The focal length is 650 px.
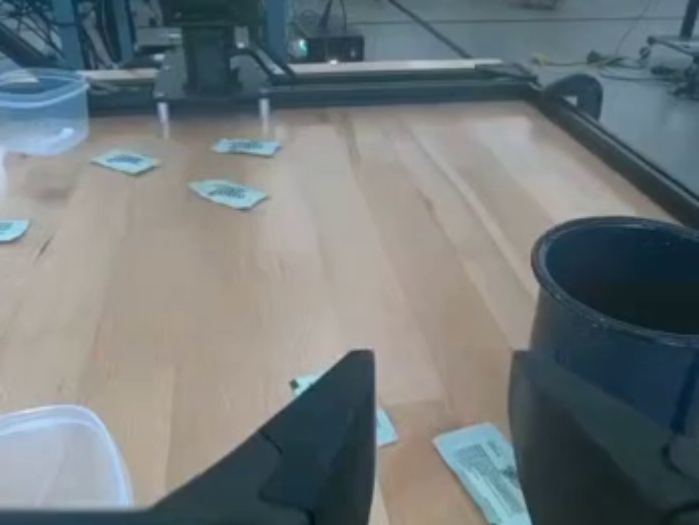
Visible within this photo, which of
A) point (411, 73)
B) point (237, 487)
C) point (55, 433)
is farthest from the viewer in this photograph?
point (411, 73)

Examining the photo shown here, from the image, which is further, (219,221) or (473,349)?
(219,221)

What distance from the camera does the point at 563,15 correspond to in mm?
4280

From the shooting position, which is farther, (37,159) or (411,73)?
(411,73)

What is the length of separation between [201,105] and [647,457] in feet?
2.308

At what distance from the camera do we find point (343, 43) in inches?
115.58

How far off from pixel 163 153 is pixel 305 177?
14.4 cm

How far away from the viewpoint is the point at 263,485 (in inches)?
2.48

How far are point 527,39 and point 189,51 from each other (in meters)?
3.587

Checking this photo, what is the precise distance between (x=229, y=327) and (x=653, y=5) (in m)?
4.923

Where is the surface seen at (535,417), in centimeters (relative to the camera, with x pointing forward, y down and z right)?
(8.8, 2.2, 2.6)

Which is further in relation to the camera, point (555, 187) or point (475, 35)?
point (475, 35)

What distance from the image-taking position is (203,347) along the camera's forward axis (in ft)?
1.222

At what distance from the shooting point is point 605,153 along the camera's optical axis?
2.027 feet

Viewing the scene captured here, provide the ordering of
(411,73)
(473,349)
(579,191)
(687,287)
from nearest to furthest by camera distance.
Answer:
(687,287) → (473,349) → (579,191) → (411,73)

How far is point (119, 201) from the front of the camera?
0.533 metres

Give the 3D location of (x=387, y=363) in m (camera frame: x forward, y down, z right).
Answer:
(0.360, 0.057, 0.022)

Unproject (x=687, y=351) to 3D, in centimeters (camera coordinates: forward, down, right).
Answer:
(24.9, 3.5, 13.4)

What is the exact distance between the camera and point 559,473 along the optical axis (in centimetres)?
7.9

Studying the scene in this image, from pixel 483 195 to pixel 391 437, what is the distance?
11.53 inches

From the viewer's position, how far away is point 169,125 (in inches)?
26.99

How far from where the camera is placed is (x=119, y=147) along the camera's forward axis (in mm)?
634

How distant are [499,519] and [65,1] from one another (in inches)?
72.36
